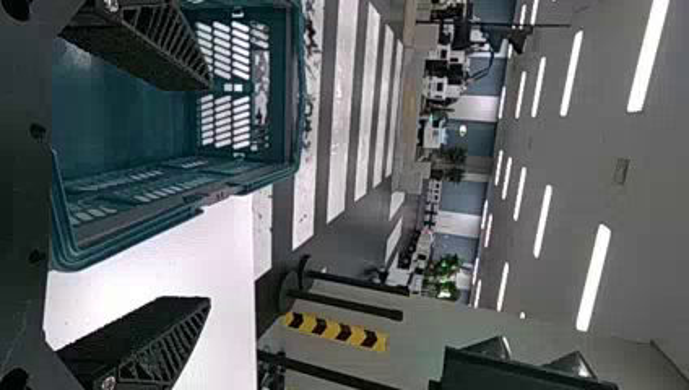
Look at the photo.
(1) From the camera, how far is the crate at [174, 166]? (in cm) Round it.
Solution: 40 cm
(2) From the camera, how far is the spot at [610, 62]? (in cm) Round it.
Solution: 413 cm
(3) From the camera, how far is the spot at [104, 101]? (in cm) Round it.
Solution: 35 cm
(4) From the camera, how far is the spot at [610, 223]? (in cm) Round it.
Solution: 356 cm
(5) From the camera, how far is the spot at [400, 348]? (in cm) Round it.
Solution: 247 cm
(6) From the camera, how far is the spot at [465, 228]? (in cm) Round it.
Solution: 1453 cm
